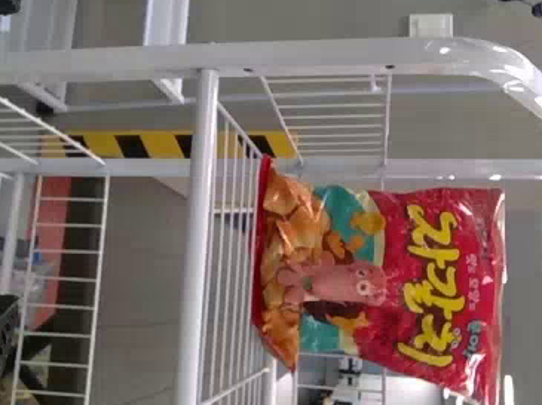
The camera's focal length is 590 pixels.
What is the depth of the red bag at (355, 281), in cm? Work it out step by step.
Real size ≈ 19.9 cm
Edge pixels: (256, 269), (499, 300)
Size in the image = √((499 - 256)² + (300 - 269)²) = 245 px
Depth = focal length × real size / size in the image = 590 × 19.9 / 245 = 47.9 cm
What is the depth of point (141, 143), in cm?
170.2
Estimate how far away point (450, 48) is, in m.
0.279
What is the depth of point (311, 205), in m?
0.475
